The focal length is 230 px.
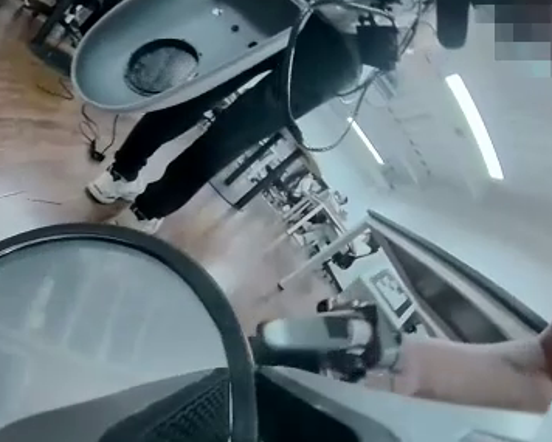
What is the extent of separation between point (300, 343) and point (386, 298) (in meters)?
0.11

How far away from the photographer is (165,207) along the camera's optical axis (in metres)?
0.55

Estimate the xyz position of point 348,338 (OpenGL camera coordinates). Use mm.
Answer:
(60, -92, -170)

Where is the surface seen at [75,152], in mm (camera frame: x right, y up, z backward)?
(-626, 245, -594)

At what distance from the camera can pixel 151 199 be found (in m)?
0.54

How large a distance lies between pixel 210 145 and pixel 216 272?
50.0 cm

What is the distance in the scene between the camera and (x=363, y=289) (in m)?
0.21

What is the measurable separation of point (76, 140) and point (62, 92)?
1.261 ft

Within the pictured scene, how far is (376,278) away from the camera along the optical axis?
0.23 meters

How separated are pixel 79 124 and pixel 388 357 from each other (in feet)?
3.66

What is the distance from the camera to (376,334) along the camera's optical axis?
0.18 metres

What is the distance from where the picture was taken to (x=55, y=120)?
594 mm

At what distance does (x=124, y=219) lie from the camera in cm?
55.1

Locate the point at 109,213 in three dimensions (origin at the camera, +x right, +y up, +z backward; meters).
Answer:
(-0.463, 0.036, -0.567)

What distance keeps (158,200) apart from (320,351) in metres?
0.52

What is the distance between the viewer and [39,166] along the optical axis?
0.43 meters

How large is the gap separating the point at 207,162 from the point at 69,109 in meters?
0.76

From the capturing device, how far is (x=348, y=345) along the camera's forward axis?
16.9 centimetres
